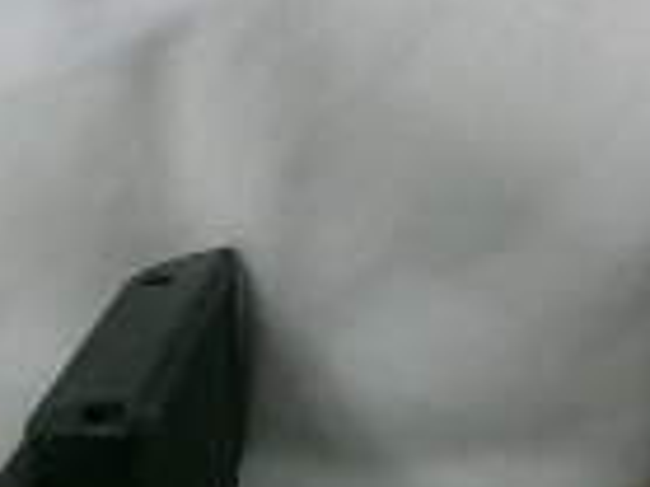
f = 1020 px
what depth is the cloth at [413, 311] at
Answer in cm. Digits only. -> 9.9
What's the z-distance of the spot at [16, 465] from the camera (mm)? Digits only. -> 76
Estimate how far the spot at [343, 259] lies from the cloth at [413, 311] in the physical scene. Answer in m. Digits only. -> 0.010
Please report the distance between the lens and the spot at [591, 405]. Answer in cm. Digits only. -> 9.3
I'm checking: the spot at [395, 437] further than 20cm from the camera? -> No.
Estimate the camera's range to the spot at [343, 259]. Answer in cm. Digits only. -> 10.5
